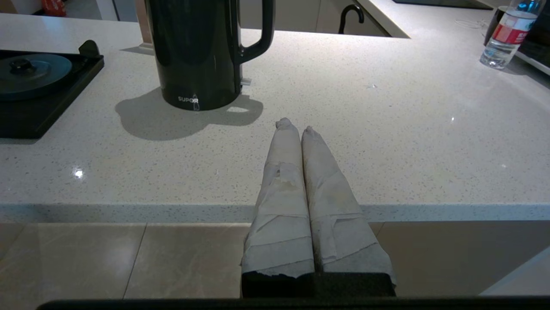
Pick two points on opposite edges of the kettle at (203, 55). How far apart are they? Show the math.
Real size ≈ 15.5 cm
Edge pixels: (155, 55), (259, 55)
Size in pixels = 259 − 155 = 104 px
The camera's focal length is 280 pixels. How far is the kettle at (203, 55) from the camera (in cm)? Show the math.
Distance = focal length × real size / size in pixels = 280 × 15.5 / 104 = 41.7 cm
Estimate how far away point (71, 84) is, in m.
0.45
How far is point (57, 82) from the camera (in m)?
0.44
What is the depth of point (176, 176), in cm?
33.0
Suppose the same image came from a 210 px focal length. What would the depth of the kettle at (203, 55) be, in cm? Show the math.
Distance = focal length × real size / size in pixels = 210 × 15.5 / 104 = 31.3 cm
